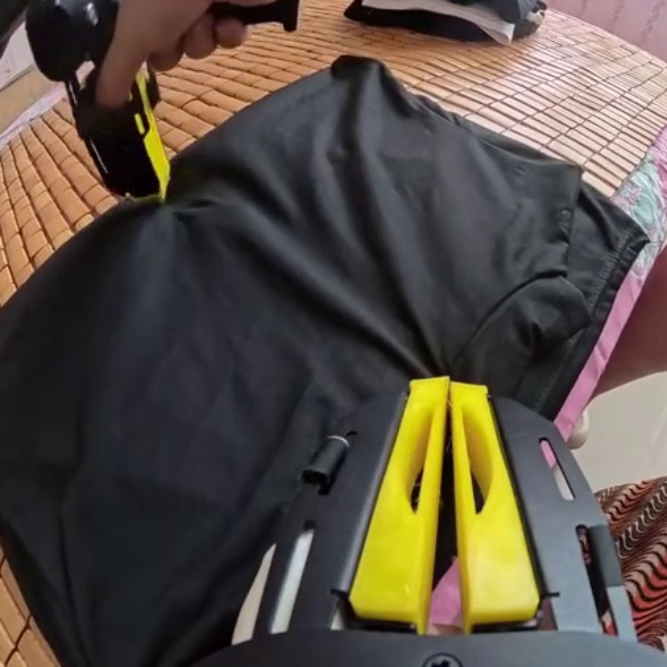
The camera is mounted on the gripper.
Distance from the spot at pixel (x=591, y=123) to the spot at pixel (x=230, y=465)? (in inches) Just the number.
22

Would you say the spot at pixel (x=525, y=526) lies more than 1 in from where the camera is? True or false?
true

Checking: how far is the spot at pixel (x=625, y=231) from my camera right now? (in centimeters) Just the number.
25

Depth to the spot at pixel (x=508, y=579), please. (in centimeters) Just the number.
5

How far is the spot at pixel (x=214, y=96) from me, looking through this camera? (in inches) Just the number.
18

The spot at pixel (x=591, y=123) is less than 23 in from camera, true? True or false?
true

